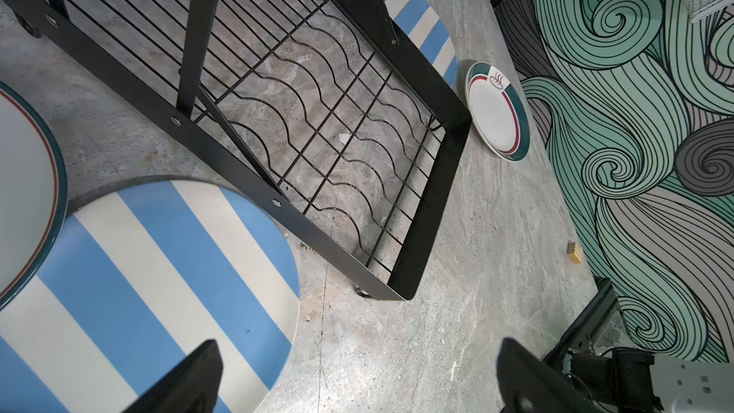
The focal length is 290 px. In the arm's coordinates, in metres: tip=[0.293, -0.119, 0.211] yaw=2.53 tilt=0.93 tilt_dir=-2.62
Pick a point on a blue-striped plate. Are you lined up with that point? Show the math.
Blue-striped plate: at (167, 270)
Where the gripper would land if lowered straight down: (245, 318)
Gap right in the image ≈ -0.066 m
Gap up in the image ≈ 0.037 m
Image right, in the arm's axes = (cos(yaw), sin(yaw)) = (cos(2.53), sin(2.53)) = (-0.819, 0.574)
Image up, in the arm's axes = (-sin(yaw), cos(yaw)) = (-0.574, -0.819)
Move = gap right * image right + gap up * image up = -0.066 * (-0.819, 0.574) + 0.037 * (-0.574, -0.819) = (0.033, -0.068) m
Goal = tip + move = (0.293, -0.119) + (0.033, -0.068) = (0.326, -0.187) m
Distance to move = sqrt(0.033^2 + (-0.068)^2) = 0.076 m
Lined up (within 0.02 m)? 0.076 >= 0.02, so no
